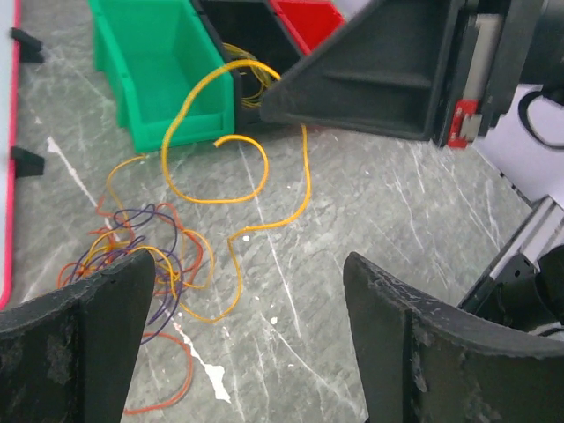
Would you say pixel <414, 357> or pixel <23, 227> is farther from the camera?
pixel <23, 227>

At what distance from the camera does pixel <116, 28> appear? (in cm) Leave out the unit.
44.5

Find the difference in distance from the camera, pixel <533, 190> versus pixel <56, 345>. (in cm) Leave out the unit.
64.4

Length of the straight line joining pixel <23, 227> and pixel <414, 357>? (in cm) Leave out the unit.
37.5

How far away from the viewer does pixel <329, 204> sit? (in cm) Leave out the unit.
49.7

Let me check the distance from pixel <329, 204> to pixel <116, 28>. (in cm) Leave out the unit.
33.8

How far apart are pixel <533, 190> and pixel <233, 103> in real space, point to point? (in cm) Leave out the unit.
59.8

